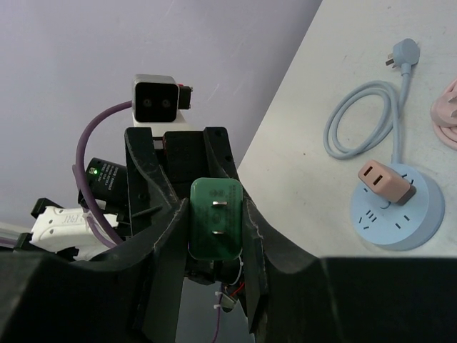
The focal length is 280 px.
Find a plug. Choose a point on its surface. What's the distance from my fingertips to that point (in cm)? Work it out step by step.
Where the fingertips would meet: at (216, 206), depth ≈ 14.9 cm
Plug: at (381, 179), depth ≈ 29.2 cm
Forward = object depth - fingertip depth = 29.2 - 14.9 = 14.3 cm
Right of the fingertips ≈ 16.7 cm
Down from the fingertips ≈ -1.3 cm
Total distance = sqrt(forward^2 + right^2 + down^2) = sqrt(14.3^2 + 16.7^2 + (-1.3)^2) = 22.0 cm
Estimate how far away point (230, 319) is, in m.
0.58
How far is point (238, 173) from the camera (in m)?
0.79
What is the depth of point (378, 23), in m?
0.49
